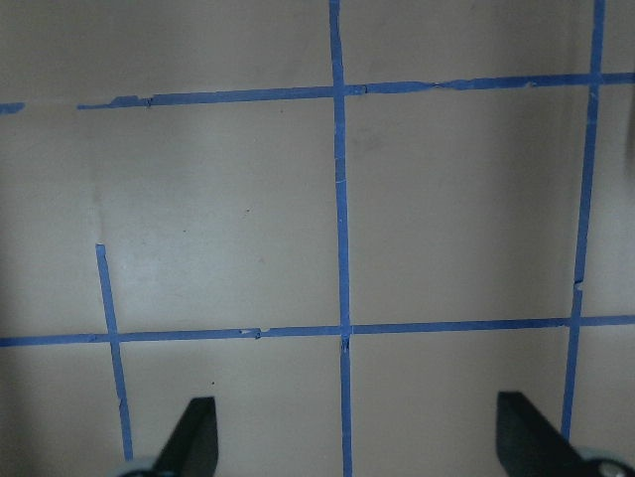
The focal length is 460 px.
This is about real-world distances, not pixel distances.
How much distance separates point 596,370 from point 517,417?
44.0 cm

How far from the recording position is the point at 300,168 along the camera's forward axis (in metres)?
0.448

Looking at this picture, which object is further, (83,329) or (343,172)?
(83,329)

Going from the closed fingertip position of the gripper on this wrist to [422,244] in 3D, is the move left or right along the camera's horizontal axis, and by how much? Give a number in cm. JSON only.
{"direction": "right", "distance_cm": 9.1}

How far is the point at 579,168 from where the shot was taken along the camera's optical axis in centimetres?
44.3

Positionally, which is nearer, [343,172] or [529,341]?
[343,172]

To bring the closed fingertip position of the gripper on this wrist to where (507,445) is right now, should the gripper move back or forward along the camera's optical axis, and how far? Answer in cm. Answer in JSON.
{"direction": "back", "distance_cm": 2.3}

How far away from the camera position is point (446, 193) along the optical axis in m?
0.451

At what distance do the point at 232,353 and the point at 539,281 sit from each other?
326mm

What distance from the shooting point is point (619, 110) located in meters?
0.431

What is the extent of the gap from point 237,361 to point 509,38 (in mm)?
414

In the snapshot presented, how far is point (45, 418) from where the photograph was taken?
0.512 m

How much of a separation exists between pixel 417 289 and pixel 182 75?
0.310m

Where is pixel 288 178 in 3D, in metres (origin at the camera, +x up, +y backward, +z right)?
(0.059, -0.451, -0.031)

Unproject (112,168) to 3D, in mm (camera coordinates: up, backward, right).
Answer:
(68, -451, -202)

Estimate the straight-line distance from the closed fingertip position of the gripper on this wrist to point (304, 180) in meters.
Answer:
0.314

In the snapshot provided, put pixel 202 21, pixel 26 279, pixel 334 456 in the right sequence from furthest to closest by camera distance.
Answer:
pixel 334 456 → pixel 26 279 → pixel 202 21

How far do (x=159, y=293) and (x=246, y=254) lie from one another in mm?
101

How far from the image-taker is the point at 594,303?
0.472 m

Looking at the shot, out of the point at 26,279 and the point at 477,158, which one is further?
the point at 26,279

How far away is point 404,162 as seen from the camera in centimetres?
44.5

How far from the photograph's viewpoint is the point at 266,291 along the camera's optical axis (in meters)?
0.476

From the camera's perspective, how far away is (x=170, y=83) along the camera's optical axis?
1.421 feet

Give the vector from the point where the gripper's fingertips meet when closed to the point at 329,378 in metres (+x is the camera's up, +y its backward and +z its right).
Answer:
(-0.092, -0.336, -0.001)

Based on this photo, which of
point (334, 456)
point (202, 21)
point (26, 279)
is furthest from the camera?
point (334, 456)

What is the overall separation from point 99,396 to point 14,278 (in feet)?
0.504

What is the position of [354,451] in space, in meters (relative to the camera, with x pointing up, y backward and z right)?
(-0.238, -0.515, 0.039)
